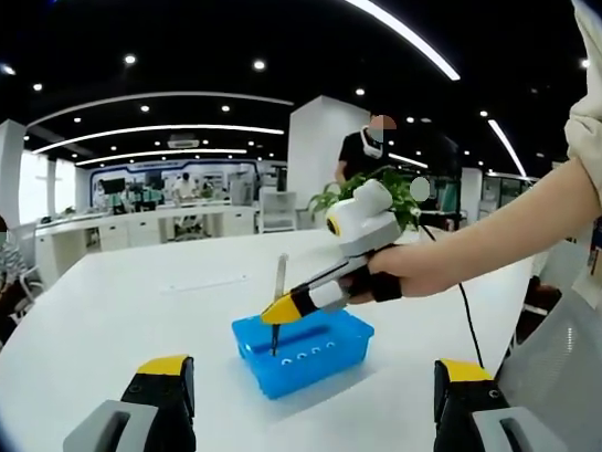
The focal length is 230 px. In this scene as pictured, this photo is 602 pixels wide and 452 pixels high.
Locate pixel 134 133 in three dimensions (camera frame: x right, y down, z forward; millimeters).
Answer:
(-3953, -2288, 4164)

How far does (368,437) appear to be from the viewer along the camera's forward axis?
0.157 m

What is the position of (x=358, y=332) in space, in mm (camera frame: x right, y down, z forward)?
(83, 153, 306)

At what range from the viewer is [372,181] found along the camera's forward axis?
247 millimetres

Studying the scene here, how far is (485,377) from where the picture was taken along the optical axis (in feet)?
0.193

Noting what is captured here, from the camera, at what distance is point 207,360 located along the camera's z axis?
0.278 metres

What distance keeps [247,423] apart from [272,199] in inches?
117.51

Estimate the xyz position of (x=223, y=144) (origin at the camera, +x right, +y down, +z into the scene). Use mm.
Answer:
(-1875, -1996, 5192)

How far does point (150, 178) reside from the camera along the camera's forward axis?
4.719m

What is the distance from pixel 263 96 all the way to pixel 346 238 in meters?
4.082

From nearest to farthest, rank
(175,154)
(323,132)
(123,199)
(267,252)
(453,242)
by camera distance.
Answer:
(453,242) → (267,252) → (323,132) → (123,199) → (175,154)

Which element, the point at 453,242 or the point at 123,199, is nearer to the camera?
the point at 453,242

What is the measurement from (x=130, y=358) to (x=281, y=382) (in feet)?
0.808

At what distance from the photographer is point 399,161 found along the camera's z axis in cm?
479.2

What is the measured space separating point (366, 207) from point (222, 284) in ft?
1.485

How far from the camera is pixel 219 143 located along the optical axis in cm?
515.6

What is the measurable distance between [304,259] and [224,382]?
58.3 centimetres

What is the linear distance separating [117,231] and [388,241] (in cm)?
278.0

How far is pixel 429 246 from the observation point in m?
0.213

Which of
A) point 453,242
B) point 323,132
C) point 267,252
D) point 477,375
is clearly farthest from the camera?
point 323,132

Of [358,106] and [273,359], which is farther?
[358,106]

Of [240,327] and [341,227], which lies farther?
[240,327]

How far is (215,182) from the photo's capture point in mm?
5307
